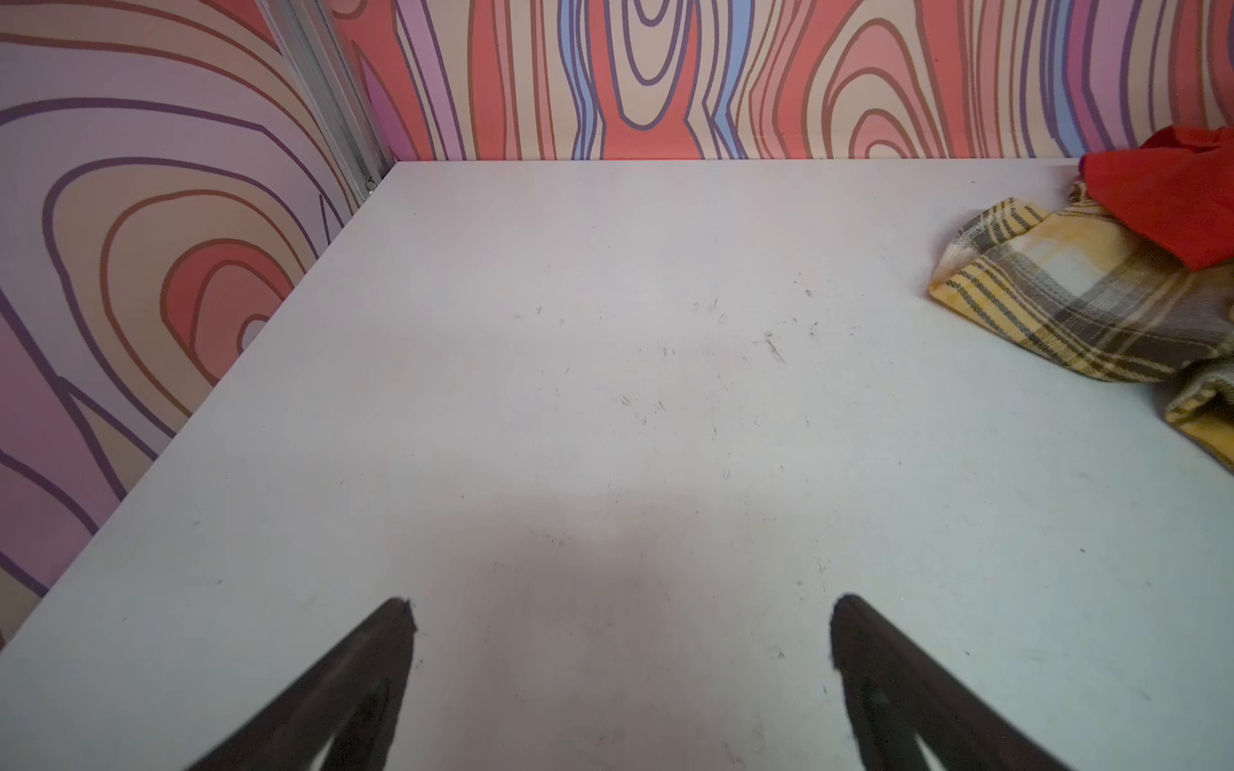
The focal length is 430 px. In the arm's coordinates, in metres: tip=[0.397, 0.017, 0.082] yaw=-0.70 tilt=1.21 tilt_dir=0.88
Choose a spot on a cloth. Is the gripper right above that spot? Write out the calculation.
Cloth: at (1069, 284)
Going straight down, the gripper lands at: (623, 690)
Offset right in the image ≈ 0.251 m
Offset up in the image ≈ 0.167 m
Image right, in the arm's axes = (cos(yaw), sin(yaw)) = (cos(-0.70), sin(-0.70)) = (0.765, -0.644)
Image up, in the arm's axes = (-sin(yaw), cos(yaw)) = (0.644, 0.765)
Move = offset right × image right + offset up × image up = 0.251 × (0.765, -0.644) + 0.167 × (0.644, 0.765) = (0.300, -0.034) m
Target = tip + move = (0.397, 0.017) + (0.300, -0.034) = (0.697, -0.017) m
Length of the move = √(0.300² + (-0.034)²) = 0.302 m
Lined up (within 0.02 m)? 0.302 ≥ 0.02, so no
